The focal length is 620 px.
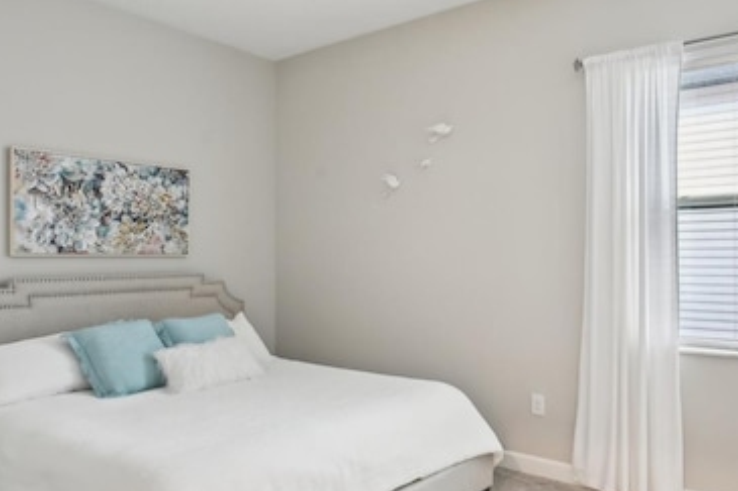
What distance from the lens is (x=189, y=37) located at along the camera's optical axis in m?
4.14

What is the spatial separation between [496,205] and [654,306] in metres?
1.02

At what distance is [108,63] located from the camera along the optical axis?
3.68 metres

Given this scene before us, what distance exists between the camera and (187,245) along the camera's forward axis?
4.06m

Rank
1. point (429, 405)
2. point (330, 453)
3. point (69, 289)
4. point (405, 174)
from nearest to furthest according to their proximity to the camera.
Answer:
point (330, 453) → point (429, 405) → point (69, 289) → point (405, 174)

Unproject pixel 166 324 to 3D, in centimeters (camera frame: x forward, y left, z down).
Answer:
(338, 113, 44)

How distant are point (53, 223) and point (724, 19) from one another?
11.5 feet

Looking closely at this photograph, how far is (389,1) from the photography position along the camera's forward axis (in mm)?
3698

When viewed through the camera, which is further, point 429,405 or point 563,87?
point 563,87

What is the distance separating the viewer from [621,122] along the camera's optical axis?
10.2ft

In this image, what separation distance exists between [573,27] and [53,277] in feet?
10.2

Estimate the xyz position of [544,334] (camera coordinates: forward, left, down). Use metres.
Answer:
(3.41, -0.96, 0.50)

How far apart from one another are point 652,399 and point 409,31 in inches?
102

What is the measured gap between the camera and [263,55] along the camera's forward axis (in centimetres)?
464

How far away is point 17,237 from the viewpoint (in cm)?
321

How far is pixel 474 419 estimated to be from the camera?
2.95 meters

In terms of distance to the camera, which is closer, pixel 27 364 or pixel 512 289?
pixel 27 364

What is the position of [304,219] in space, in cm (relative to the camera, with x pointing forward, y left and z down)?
(455, 48, -18)

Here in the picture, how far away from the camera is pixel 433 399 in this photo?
9.27 feet

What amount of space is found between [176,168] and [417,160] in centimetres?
155

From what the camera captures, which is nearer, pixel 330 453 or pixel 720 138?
pixel 330 453

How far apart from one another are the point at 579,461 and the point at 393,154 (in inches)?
84.1

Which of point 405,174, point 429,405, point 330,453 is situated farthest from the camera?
point 405,174
